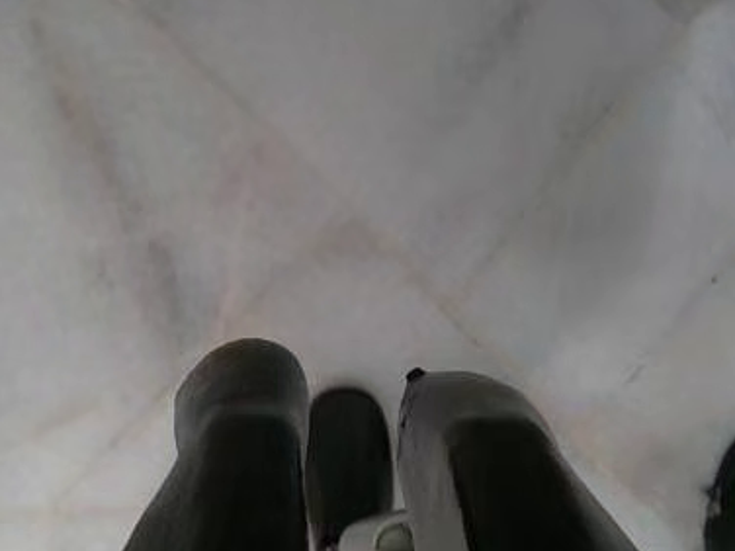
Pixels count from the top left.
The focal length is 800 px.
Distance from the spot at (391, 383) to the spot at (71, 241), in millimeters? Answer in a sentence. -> The segment joining the spot at (71, 241) and the spot at (391, 383) has a length of 284mm.
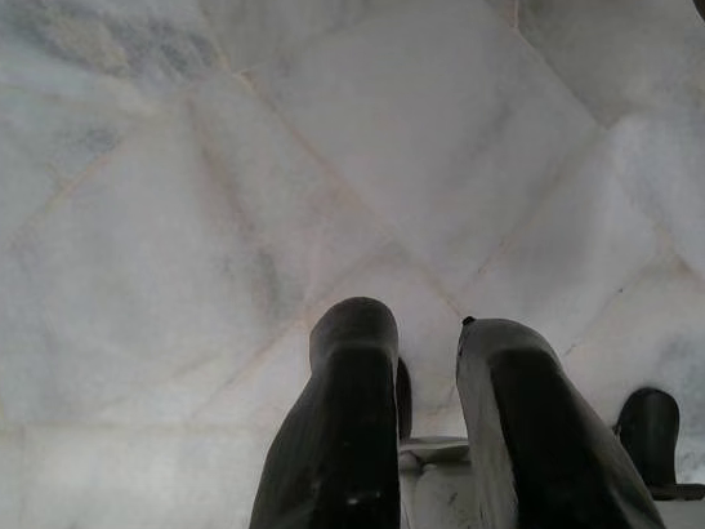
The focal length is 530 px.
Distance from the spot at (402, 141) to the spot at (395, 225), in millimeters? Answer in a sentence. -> The segment joining the spot at (395, 225) and the spot at (402, 141) has a length of 105mm.
